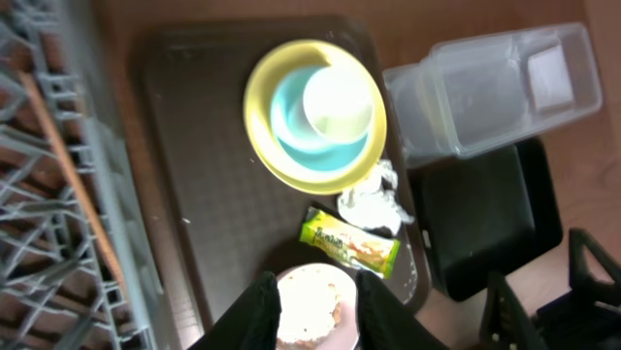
vertical offset of the yellow plate at (298,53) from the tool axis in the gripper frame? 37 millimeters up
Lateral shift needed to align the end effector with the yellow plate at (298,53)? 18 millimeters to the left
